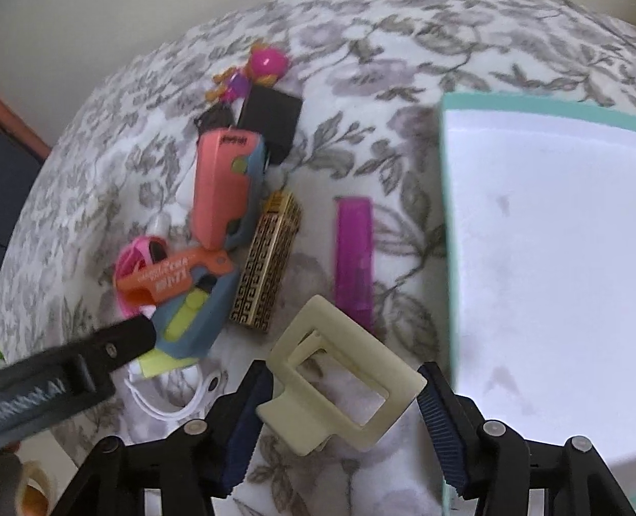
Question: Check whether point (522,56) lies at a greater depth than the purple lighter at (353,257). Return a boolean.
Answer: True

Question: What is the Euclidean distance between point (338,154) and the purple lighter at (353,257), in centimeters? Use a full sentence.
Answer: The distance separating point (338,154) and the purple lighter at (353,257) is roughly 8.2cm.

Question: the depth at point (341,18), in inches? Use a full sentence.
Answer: Relative to the camera, point (341,18) sits at a depth of 11.6in.

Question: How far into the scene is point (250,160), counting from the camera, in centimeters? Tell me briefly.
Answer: Measured from the camera, point (250,160) is 18.1cm away.

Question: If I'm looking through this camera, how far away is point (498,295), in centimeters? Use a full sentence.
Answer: Relative to the camera, point (498,295) sits at a depth of 13.8cm.

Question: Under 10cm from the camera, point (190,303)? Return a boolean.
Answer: False

